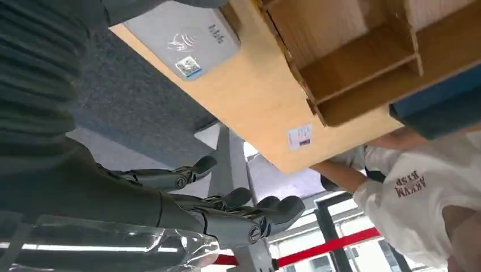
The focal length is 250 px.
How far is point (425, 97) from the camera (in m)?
0.44
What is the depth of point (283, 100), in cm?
42.3
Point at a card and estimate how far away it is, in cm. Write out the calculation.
Position in the image: (300, 136)
Endpoints: (288, 141), (311, 134)
Span in the image = sqrt((311 - 288)^2 + (141 - 134)^2) = 24 px
Physical span: about 5.4 cm
Depth = focal length * physical span / span in the image = 250 * 5.4 / 24 = 56.2 cm
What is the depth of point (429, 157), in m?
0.67
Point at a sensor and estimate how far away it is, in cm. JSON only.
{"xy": [182, 37], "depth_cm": 25.6}
